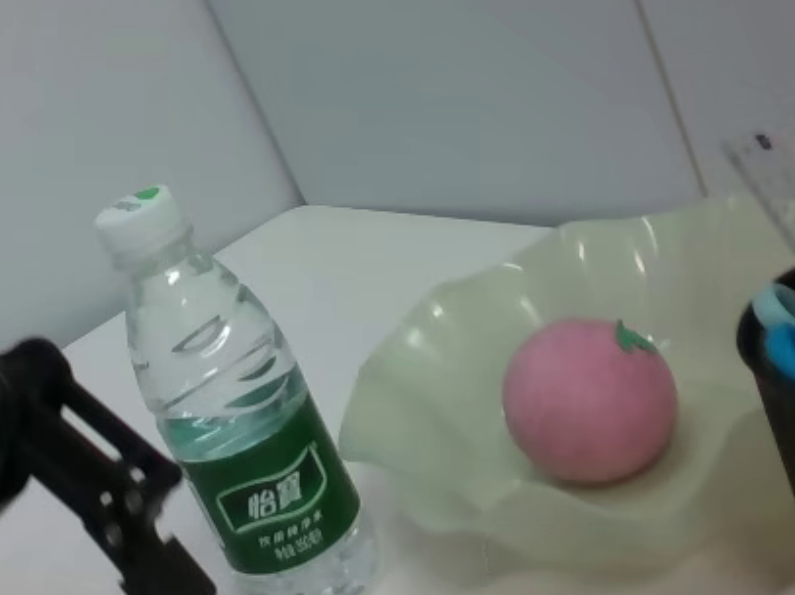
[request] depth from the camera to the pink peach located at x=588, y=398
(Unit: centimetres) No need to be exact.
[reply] 44 centimetres
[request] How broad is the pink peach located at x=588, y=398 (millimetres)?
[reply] 63 millimetres
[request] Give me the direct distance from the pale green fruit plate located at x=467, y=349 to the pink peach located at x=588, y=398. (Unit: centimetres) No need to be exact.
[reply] 10 centimetres
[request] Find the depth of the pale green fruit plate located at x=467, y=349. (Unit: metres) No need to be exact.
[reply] 0.53 metres
